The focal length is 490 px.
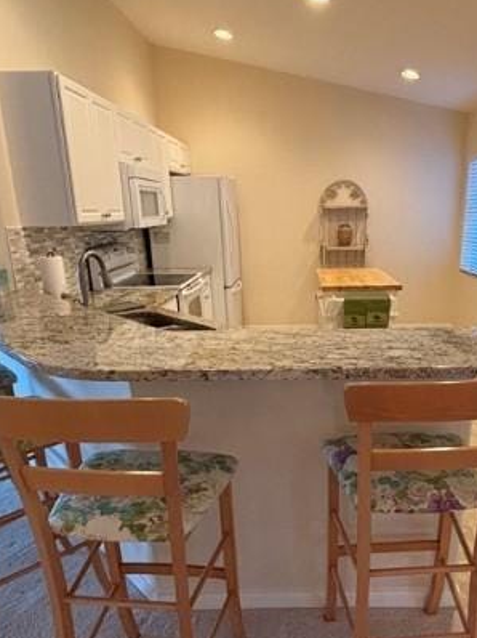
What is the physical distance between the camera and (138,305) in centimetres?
318

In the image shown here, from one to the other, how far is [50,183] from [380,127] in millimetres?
3897

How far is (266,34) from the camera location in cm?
431

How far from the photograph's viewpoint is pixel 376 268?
5.68 metres

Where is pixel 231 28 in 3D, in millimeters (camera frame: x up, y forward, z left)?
(2393, 4372, 15)

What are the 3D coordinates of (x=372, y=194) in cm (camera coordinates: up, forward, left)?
(138, 557, -156)

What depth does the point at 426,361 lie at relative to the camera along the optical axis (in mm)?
1313

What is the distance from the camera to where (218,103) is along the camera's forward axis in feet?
18.2

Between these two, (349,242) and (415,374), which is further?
(349,242)

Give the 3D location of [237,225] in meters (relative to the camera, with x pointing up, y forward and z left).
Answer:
(1.00, 5.59, -0.04)

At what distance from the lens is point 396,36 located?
3607 millimetres

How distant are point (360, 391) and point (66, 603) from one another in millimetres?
958

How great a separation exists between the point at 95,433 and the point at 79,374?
1.24 ft

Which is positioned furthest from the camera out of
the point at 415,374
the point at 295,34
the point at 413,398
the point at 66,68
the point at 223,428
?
the point at 295,34

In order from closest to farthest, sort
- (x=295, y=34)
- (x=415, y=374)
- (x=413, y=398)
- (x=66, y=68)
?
(x=413, y=398)
(x=415, y=374)
(x=66, y=68)
(x=295, y=34)

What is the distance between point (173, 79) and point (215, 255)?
2037mm

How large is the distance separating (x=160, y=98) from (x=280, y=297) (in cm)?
248

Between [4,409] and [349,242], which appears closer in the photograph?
[4,409]

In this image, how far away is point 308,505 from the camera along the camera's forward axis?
169 centimetres

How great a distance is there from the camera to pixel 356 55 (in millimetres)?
4294

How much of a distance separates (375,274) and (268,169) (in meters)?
1.76

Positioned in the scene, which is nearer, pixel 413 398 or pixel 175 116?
pixel 413 398

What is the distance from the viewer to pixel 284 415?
63.8 inches
